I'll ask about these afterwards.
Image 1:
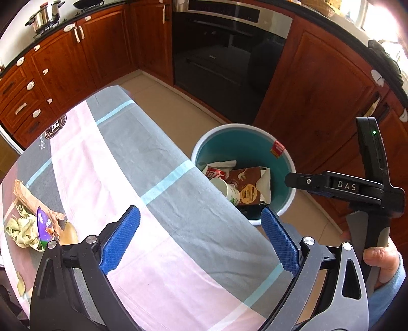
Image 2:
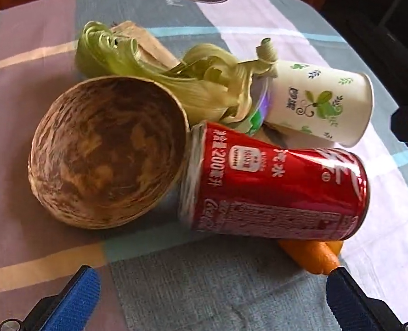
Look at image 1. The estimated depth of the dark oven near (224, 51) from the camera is 526 millimetres.
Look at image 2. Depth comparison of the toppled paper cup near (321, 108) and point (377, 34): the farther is point (377, 34).
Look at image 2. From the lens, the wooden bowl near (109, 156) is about 188 millimetres away.
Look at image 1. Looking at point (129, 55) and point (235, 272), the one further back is point (129, 55).
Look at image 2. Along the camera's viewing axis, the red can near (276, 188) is 119 millimetres out.
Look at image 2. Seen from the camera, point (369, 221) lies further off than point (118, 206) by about 38 millimetres.
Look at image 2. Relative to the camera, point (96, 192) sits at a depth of 176 millimetres.
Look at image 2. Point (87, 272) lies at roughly 99 millimetres from the camera.
